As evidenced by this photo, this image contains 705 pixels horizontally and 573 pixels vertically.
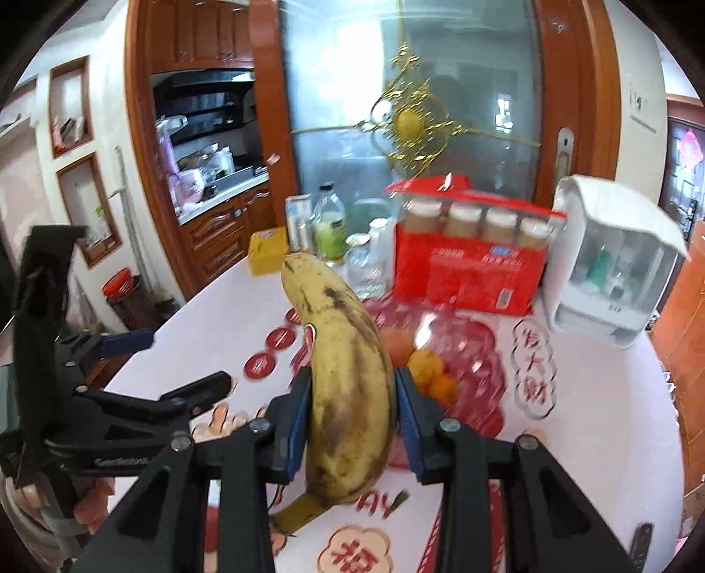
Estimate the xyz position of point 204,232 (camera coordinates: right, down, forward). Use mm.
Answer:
(-835, -399, 1310)

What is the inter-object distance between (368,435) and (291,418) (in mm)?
28

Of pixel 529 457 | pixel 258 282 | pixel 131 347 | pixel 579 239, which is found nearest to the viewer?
pixel 529 457

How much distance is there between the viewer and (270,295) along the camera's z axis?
1.888 ft

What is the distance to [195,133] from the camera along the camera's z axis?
1434 millimetres

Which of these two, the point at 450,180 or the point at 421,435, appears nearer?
the point at 421,435

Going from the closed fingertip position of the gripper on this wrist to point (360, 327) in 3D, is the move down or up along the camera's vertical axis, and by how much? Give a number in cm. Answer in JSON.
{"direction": "up", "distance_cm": 2.7}

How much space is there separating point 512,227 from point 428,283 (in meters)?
0.182

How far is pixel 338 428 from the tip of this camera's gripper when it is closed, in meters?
0.042

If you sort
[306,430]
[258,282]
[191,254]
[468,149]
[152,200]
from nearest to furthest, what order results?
[306,430] < [468,149] < [258,282] < [152,200] < [191,254]

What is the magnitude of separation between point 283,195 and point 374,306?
463mm

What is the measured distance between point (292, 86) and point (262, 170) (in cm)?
144.9

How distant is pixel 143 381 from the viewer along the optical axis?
0.390 meters

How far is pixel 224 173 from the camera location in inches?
56.67

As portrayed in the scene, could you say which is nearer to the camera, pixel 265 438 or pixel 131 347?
pixel 265 438

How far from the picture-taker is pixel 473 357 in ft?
1.150

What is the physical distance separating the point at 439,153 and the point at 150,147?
3.865 feet

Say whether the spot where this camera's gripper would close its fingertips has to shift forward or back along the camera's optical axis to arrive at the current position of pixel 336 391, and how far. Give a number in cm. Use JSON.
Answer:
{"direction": "back", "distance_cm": 3.4}

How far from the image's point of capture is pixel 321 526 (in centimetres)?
22.7

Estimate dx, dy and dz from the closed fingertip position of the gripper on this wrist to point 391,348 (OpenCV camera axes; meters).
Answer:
(0.050, 0.024, 0.229)

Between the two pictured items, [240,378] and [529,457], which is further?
[240,378]

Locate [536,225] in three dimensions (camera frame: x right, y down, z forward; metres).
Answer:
(0.313, -0.135, 0.371)

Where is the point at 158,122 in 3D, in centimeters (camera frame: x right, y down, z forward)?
(-93.1, -86.5, 80.5)

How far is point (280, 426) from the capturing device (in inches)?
3.16

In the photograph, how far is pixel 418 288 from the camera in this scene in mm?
487

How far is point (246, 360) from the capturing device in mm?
432

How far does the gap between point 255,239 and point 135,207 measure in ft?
3.242
